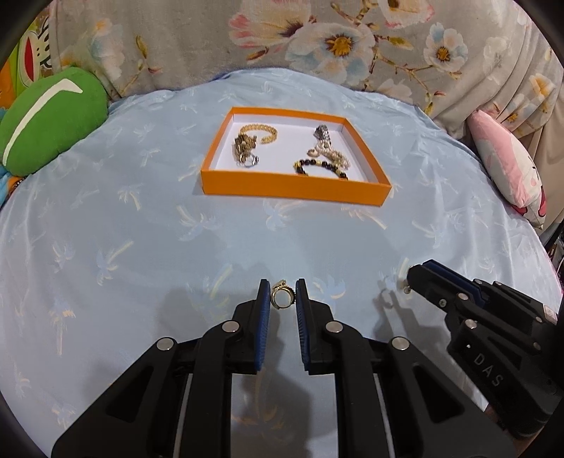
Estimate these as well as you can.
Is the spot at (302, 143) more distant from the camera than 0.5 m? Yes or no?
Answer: no
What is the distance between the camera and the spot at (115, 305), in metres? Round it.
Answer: 0.13 m
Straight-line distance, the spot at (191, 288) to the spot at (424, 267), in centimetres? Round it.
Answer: 17 cm
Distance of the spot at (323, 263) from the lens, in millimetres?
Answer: 181 mm
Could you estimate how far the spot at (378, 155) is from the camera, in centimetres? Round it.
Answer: 33 cm
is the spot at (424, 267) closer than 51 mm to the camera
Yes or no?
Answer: no
